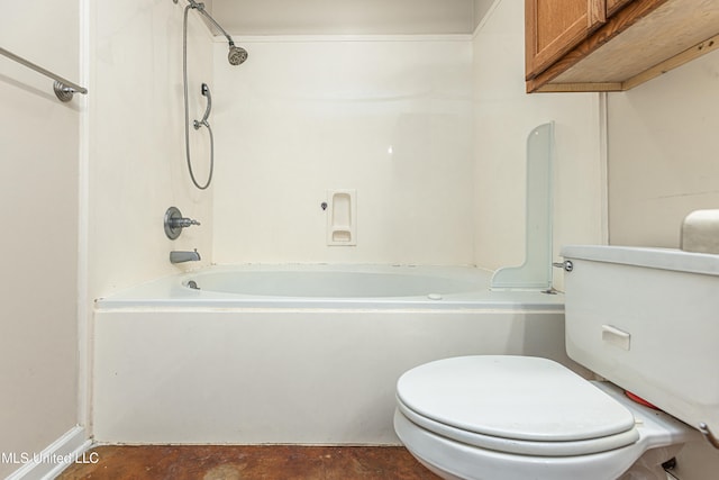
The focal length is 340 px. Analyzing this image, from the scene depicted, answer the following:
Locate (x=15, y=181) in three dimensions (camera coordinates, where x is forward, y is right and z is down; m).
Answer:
(0.85, -0.86, -0.15)

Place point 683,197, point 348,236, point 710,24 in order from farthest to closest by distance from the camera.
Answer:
1. point 348,236
2. point 683,197
3. point 710,24

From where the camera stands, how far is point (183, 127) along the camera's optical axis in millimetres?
1793

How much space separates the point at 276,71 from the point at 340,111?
477mm

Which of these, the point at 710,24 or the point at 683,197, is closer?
the point at 710,24

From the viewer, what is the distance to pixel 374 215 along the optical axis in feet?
6.98

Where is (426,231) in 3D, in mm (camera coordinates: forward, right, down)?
(2133, 421, -57)

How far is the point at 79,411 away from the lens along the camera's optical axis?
3.46ft

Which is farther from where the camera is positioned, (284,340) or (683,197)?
(284,340)

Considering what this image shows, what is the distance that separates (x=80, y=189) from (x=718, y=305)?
1.57 m

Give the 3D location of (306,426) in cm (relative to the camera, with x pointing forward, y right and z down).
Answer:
(108, -17, 60)

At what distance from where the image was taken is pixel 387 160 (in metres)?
2.12

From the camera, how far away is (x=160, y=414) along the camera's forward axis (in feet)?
3.54

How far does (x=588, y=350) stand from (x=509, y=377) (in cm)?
23

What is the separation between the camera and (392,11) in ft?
6.93

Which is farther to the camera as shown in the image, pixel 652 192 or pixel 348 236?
pixel 348 236

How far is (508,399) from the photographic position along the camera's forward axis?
64 cm

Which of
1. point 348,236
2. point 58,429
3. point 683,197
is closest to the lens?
point 683,197

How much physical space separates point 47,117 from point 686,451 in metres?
1.86

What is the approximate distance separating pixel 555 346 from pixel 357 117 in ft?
5.41

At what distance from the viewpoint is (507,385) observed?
0.69m

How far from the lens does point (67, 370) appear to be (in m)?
1.01

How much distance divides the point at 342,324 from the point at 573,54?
953mm
